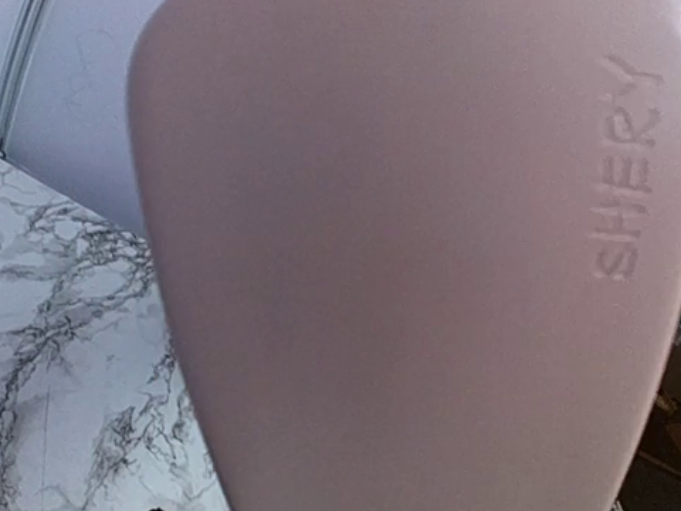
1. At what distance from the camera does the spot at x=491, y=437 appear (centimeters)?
I'd say 6.0 centimeters.
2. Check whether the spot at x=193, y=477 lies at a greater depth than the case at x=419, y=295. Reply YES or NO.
YES.
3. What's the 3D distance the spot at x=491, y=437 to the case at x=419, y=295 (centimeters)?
The distance is about 2.4 centimeters.
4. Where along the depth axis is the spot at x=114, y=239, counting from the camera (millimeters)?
Depth: 649 millimeters.
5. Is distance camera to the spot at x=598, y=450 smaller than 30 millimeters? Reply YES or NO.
NO.
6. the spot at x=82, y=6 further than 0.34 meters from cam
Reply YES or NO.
YES.
